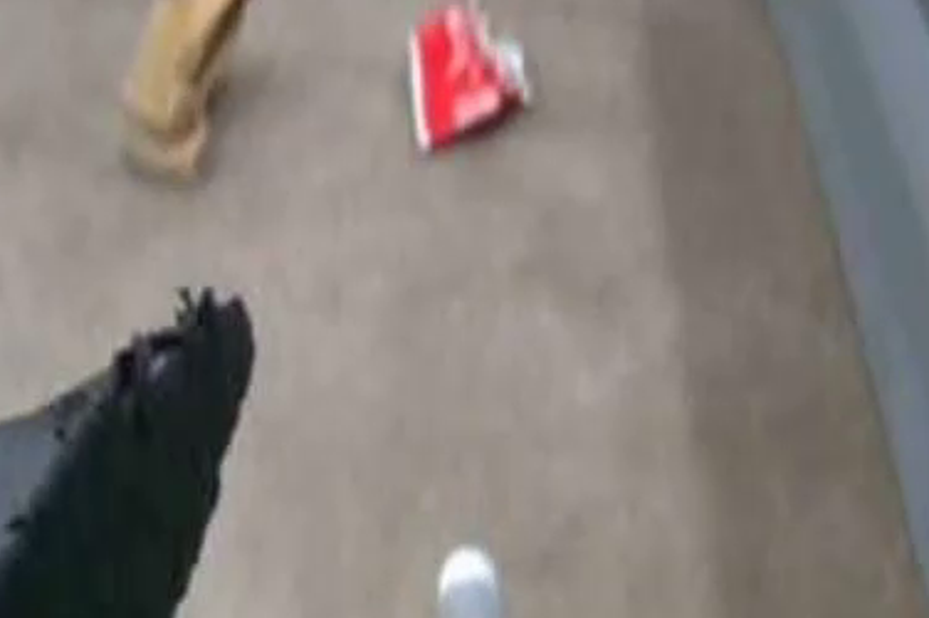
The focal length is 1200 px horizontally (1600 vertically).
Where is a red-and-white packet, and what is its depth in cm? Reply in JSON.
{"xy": [465, 70], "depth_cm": 105.4}
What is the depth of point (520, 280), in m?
0.90
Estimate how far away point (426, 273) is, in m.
0.90
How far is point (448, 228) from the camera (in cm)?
94.2
